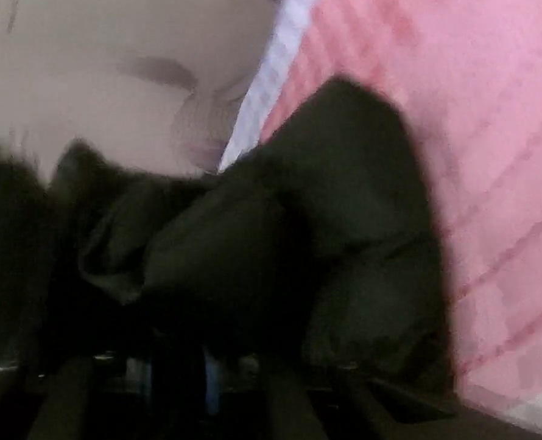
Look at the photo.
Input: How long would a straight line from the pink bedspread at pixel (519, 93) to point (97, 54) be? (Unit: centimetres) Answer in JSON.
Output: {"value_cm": 44.3}
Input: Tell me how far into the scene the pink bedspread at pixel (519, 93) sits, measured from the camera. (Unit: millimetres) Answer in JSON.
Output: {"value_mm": 97}
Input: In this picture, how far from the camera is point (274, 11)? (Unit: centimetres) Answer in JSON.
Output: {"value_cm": 39.3}
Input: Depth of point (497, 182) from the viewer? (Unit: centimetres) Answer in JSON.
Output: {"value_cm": 10.1}
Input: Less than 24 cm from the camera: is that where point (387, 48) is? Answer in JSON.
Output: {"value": true}
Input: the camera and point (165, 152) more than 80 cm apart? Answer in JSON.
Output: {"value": false}
